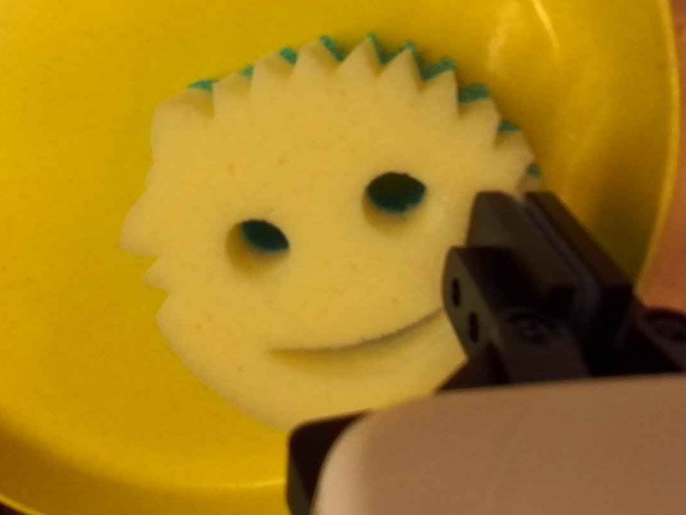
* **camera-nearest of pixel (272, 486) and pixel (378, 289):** Pixel (378, 289)
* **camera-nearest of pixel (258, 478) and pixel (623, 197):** Pixel (623, 197)
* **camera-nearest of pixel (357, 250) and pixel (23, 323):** Pixel (357, 250)
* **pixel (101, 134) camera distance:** 188 mm
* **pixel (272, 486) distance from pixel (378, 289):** 109 mm
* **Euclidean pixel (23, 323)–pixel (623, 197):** 183 mm
